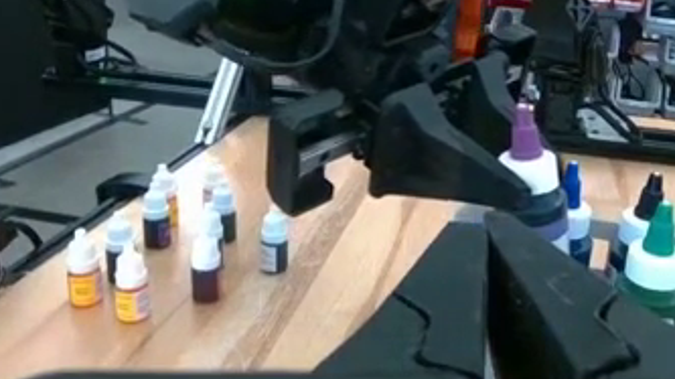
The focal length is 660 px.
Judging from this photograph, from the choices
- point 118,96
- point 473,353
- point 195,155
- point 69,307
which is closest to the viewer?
point 473,353

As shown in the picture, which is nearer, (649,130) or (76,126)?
(649,130)

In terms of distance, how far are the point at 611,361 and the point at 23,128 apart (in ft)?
9.95

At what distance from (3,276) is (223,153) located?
27.4 centimetres

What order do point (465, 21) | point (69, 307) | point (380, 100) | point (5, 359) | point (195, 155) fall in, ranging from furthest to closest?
point (465, 21) > point (195, 155) > point (69, 307) > point (5, 359) > point (380, 100)

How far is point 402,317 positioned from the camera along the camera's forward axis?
70mm

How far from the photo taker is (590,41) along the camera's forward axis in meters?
0.68

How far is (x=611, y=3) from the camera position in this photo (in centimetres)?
203.5

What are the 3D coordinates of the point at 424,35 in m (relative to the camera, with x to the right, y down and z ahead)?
(0.046, -0.081, 0.337)

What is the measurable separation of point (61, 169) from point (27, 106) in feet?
1.05

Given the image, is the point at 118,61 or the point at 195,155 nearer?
the point at 195,155

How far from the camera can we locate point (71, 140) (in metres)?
2.97

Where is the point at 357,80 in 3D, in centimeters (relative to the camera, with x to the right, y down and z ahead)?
(1.1, -5.4, 32.2)

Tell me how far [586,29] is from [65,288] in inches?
21.68

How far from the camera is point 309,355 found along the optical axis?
0.40 meters

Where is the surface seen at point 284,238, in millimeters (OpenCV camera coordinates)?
(-35, 33, 469)

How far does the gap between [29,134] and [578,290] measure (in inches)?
120.16

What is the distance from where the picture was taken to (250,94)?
0.79m

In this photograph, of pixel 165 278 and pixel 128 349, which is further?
pixel 165 278

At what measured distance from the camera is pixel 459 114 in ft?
1.13

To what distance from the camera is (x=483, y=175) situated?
0.963 feet

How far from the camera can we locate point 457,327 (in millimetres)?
68

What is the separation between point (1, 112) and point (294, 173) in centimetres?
269.8
